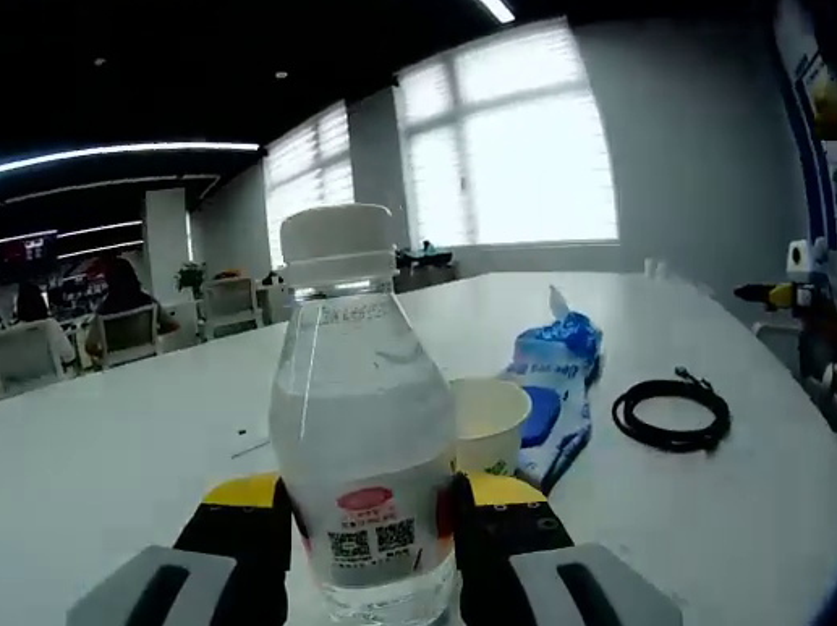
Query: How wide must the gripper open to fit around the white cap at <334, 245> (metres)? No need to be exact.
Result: 0.02m.
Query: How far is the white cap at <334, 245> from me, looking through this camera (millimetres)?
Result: 85mm.
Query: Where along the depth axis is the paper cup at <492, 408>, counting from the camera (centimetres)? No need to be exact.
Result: 19cm.
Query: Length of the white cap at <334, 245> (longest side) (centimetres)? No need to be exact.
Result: 3cm.
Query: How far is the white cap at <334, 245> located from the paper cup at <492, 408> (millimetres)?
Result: 148mm.
